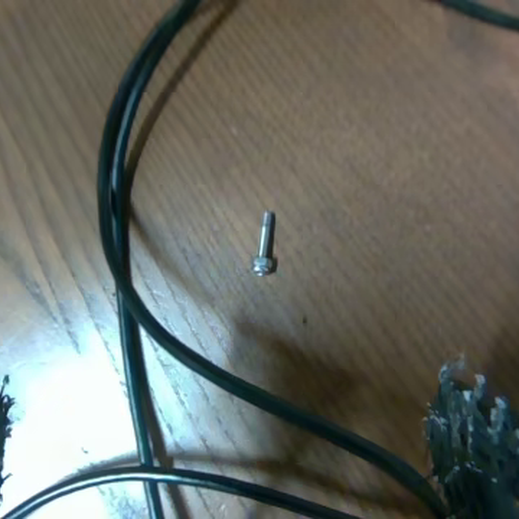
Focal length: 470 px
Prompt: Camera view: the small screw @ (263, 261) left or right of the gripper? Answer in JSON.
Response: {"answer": "right"}

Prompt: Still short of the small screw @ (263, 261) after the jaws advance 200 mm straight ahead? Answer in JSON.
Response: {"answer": false}

